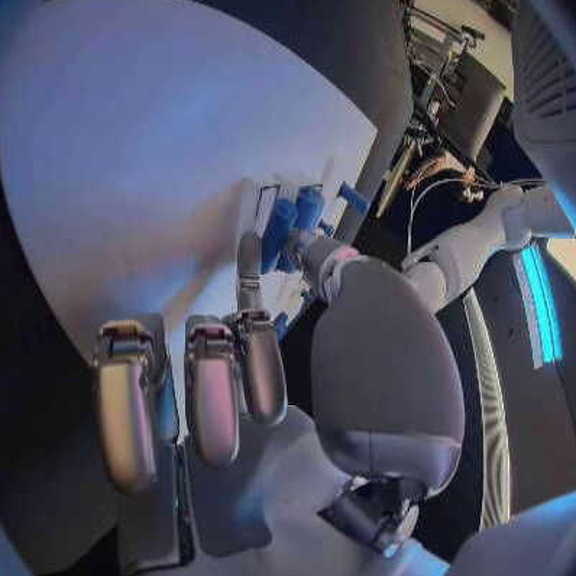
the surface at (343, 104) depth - 145 millimetres
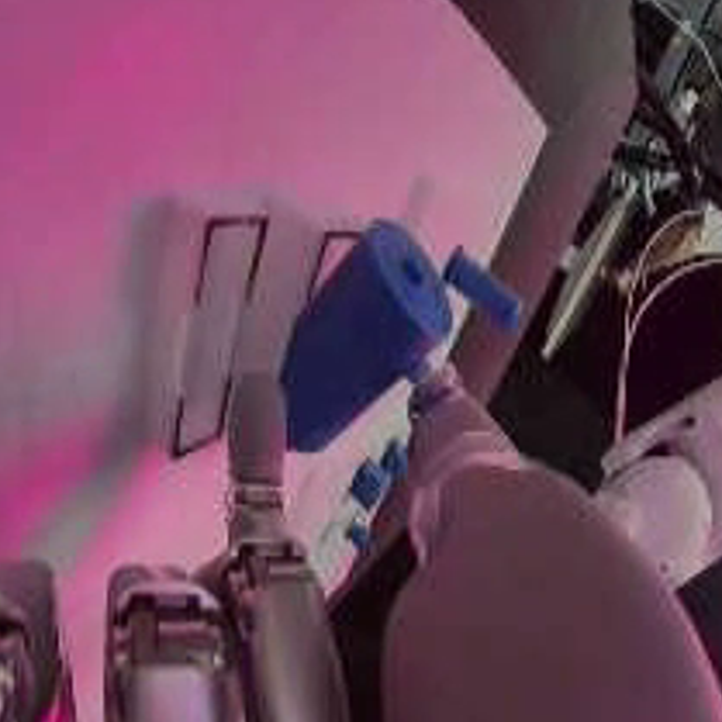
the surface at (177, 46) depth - 82 millimetres
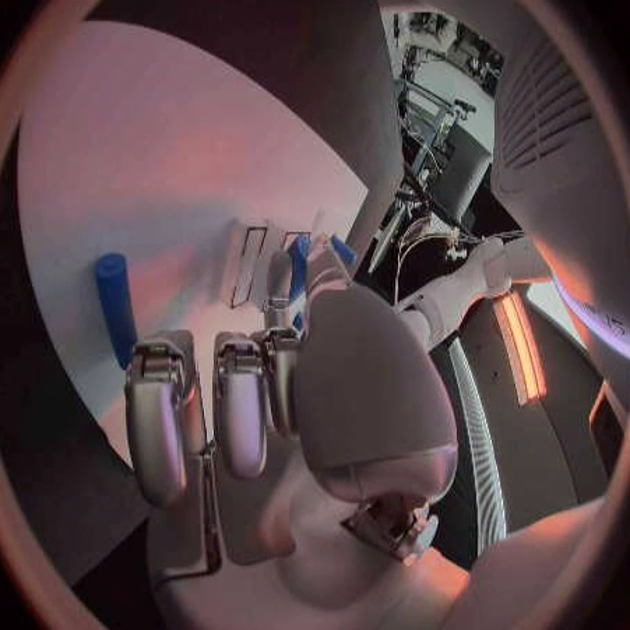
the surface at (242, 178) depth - 93 millimetres
